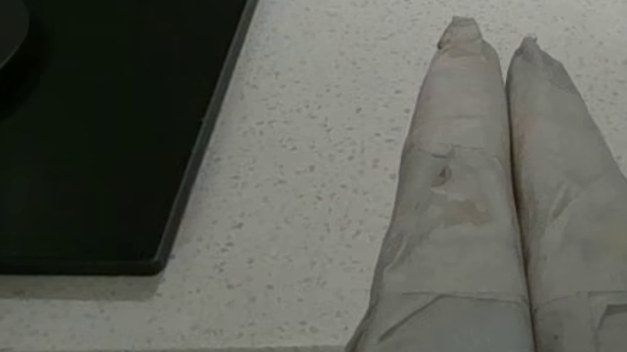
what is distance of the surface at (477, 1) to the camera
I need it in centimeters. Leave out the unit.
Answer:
46.4
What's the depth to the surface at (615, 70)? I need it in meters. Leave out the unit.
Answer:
0.403
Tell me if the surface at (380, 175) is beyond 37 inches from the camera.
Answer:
nope
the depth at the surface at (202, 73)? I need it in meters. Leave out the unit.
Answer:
0.456
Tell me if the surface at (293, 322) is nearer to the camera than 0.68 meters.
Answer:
yep
